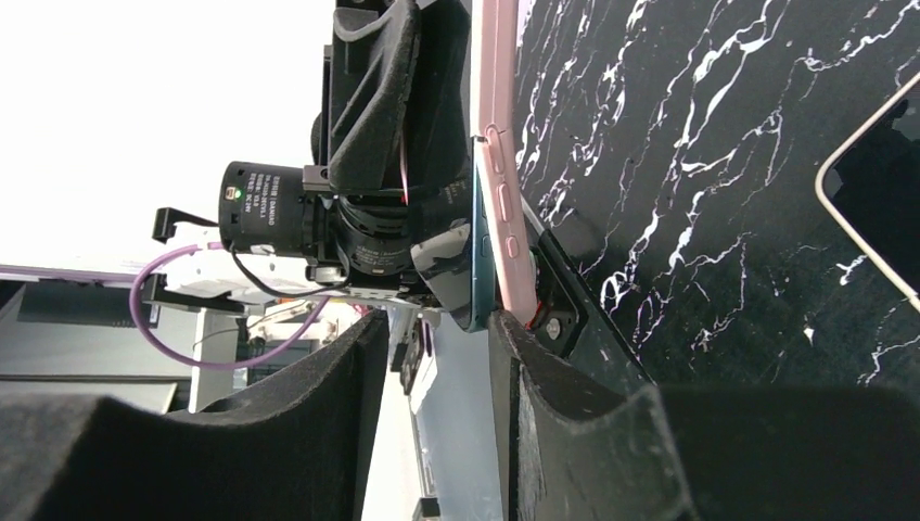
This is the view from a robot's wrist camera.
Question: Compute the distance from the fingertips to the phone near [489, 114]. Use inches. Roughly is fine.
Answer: 3 inches.

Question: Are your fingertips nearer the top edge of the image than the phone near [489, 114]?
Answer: No.

